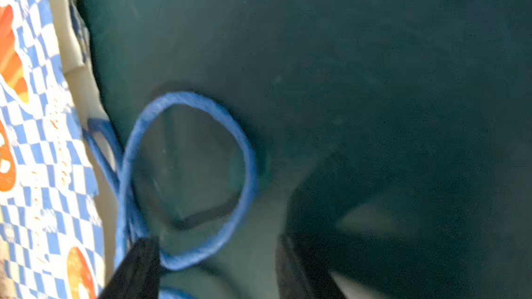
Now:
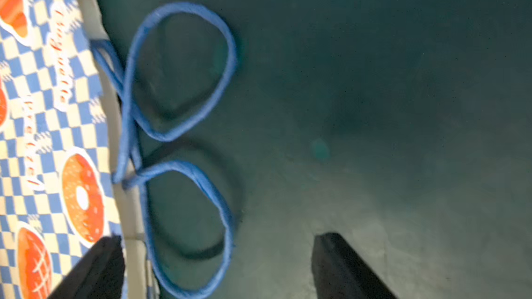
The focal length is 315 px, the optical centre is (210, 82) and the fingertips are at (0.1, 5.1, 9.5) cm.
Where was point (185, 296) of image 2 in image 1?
out of view
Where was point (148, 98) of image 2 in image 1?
[153, 199]
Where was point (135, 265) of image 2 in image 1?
out of view
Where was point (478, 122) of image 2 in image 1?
out of view
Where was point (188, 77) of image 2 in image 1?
[199, 184]
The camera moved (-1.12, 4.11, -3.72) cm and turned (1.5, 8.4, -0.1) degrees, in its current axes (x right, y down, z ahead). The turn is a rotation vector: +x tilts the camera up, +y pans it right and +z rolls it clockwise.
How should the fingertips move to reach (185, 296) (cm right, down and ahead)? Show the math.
In image 1: out of view, so can't triangulate
Estimated depth ≈ 15.3 cm
Right of the camera ≈ -1.2 cm
Down from the camera ≈ 9.7 cm
Offset = (right, down, depth) - fingertips = (-1.2, 9.7, 15.3) - (0.1, 5.1, 9.5) = (-1.3, 4.6, 5.8) cm
If I closed now, would that point be between the fingertips? no
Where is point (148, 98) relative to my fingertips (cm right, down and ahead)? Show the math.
In image 1: (153, 199)
Lens distortion: small
Without the rotation = (153, 199) rotated by (-1.5, -8.4, 0.1) degrees = (103, 213)
Disparity in y = 213 - 98 = 115 px
Pixels from centre = 213 - 82 = 131 px
Depth = (focal length · move down - pixels from centre · move ahead) / disparity = (315 · 4.11 - 131 · (-3.72)) / 115 = (1294.65 - (-487.32)) / 115 = 1781.97 / 115 = 15.5 cm
Right of the camera = (x - centre x) · depth / focal length = (148 - 210) · 15.5 / 315 = -3.1 cm
Down from the camera = (y - centre y) · depth / focal length = (98 - 82) · 15.5 / 315 = 0.8 cm
Offset = (right, down, depth) - fingertips = (-3.1, 0.8, 15.5) - (0.1, 5.1, 9.5) = (-3.2, -4.3, 6.0) cm
If I closed now, would that point be between the fingertips? no
